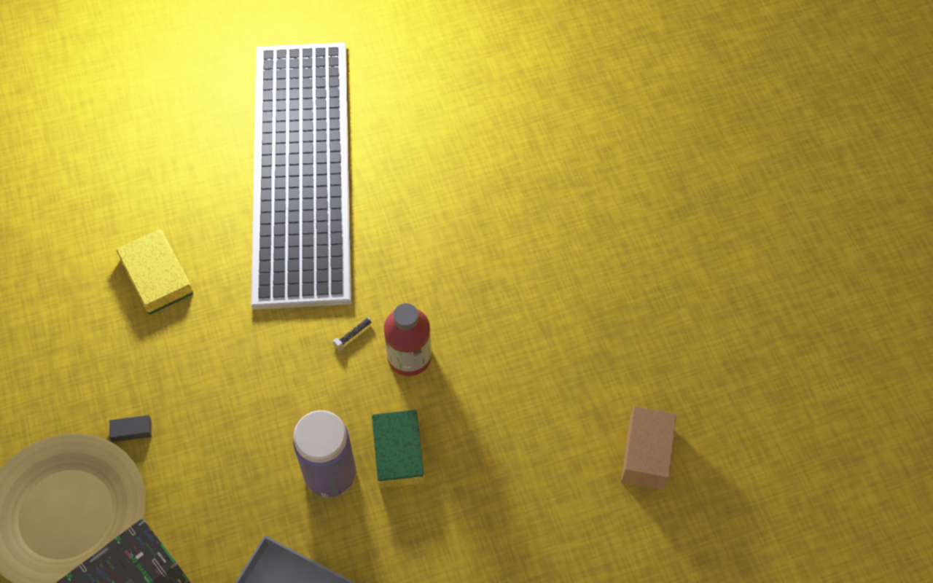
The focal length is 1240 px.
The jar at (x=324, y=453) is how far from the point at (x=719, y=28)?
Roughly 0.92 metres.
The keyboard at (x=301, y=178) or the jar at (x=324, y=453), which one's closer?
The jar.
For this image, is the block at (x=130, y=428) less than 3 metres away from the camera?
Yes.
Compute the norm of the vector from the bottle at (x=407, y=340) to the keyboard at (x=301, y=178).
Roughly 0.34 metres.
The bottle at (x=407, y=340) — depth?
Roughly 1.52 metres.
